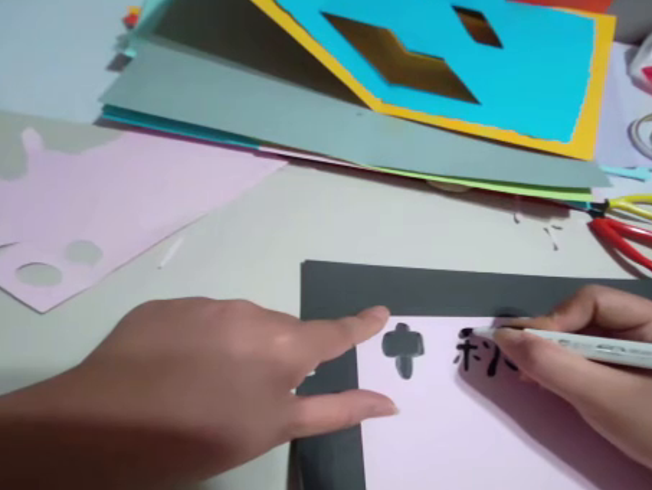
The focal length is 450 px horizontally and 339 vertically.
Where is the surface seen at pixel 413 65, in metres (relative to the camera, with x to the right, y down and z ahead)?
(0.062, -0.161, 0.330)

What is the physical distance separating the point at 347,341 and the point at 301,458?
69mm

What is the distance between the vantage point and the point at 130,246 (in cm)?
23.7

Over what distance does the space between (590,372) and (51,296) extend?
0.242m

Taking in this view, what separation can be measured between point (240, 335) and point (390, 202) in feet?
0.523

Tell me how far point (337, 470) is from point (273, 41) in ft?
1.145

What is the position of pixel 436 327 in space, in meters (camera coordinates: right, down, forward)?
(0.059, 0.058, 0.228)

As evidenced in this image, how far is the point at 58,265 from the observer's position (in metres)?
0.228

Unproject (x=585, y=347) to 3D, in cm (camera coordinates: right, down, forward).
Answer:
(11.1, 5.8, 17.5)

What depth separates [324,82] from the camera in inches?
12.46

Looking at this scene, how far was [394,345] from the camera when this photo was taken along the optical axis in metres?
0.220

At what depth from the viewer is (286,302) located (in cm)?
22.9

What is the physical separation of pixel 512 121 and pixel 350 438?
280 millimetres

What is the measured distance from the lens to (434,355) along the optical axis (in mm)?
218

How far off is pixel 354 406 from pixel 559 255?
180 mm

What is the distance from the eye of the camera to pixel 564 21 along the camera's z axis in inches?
14.88

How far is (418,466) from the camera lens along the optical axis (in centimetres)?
18.1

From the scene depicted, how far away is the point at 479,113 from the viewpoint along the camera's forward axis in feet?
1.021
